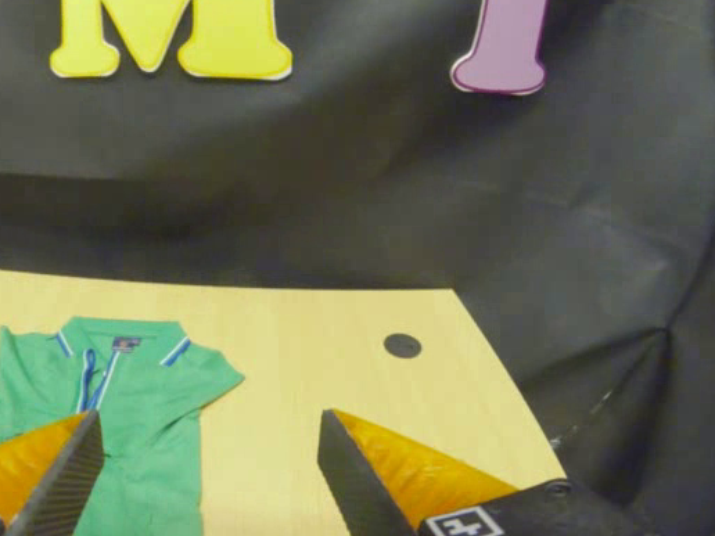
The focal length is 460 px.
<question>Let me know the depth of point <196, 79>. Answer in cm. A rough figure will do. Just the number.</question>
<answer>50</answer>
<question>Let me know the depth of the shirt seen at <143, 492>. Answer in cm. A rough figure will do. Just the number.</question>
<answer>32</answer>
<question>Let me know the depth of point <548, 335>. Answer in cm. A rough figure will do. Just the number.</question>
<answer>70</answer>
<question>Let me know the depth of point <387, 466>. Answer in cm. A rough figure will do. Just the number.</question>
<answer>12</answer>
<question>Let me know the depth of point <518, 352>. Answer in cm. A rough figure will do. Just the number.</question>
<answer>73</answer>
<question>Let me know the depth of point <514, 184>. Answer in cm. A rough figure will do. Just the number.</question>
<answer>66</answer>
